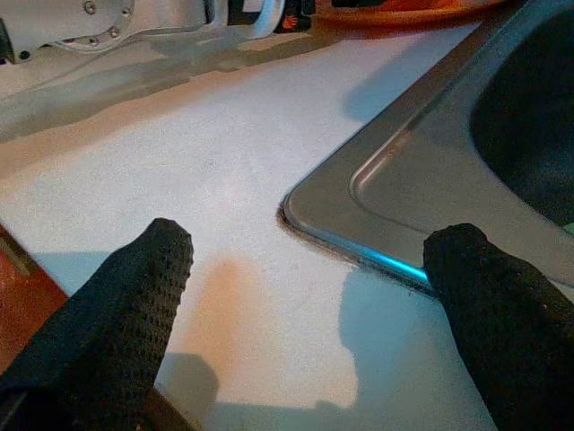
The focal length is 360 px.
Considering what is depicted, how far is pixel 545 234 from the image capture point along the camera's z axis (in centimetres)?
10.7

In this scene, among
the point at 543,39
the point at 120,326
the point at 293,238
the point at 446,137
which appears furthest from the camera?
the point at 543,39

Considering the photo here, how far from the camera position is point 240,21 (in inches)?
9.27

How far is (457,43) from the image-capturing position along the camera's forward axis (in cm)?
23.2

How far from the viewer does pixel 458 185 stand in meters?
0.128

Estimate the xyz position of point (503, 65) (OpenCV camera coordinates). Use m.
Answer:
(0.132, -0.085, 0.215)

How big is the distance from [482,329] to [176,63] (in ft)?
0.909

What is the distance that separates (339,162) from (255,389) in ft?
0.296

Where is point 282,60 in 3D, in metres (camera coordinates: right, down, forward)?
(-0.001, -0.105, 0.257)

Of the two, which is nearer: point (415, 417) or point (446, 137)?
point (415, 417)

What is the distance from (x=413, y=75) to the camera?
20.6cm

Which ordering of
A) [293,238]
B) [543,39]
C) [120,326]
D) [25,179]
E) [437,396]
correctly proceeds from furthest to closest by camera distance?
[543,39]
[25,179]
[293,238]
[437,396]
[120,326]

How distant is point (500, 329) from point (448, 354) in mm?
22

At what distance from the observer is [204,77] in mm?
253

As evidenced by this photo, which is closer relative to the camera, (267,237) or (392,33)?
(267,237)

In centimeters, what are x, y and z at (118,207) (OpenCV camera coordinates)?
(-7.3, 0.0, 15.7)

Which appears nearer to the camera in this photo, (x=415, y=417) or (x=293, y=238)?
(x=415, y=417)

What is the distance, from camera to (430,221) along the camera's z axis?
11.8 centimetres

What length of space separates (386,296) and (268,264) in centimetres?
3.9

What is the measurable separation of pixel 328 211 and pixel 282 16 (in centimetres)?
17.4

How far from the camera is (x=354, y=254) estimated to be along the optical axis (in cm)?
11.5

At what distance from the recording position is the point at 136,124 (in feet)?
0.711

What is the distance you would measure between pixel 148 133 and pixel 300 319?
0.151 m
